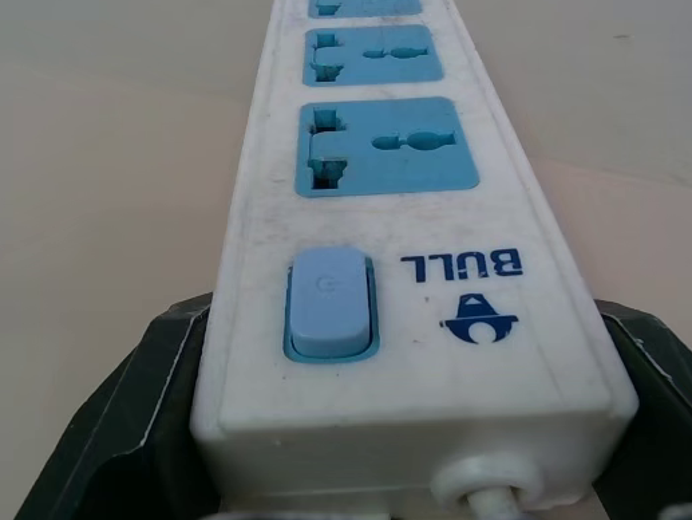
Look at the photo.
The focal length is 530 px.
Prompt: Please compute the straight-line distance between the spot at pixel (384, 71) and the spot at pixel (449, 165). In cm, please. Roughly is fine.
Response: 4 cm.

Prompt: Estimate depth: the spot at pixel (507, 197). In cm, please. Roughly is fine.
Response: 9 cm.

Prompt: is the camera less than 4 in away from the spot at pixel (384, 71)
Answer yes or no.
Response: No.

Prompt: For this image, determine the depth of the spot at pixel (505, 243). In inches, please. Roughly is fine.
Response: 3 in.

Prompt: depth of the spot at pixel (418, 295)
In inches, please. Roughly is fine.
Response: 3 in.

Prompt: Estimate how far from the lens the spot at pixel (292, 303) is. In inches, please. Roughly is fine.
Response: 3 in.

